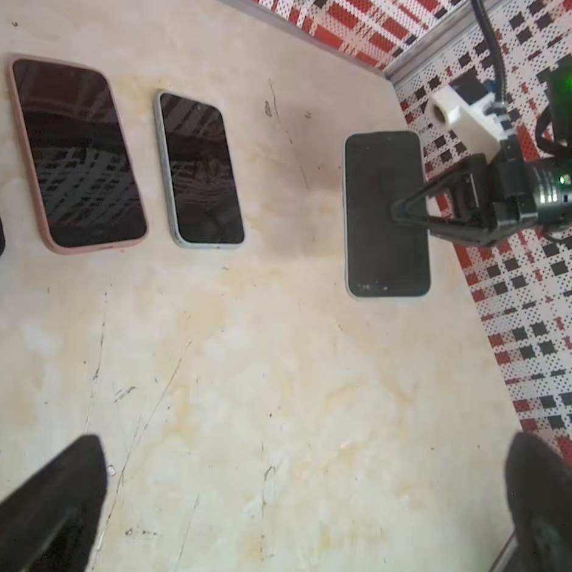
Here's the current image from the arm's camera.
Would cropping away the right half of this picture keep the pink-edged phone in view?

yes

Pulling the pink-edged phone to centre it in the picture: is the leading edge its left or right side?

right

